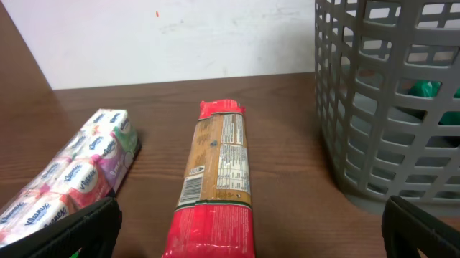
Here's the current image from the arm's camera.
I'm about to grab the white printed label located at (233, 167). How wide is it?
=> 41 mm
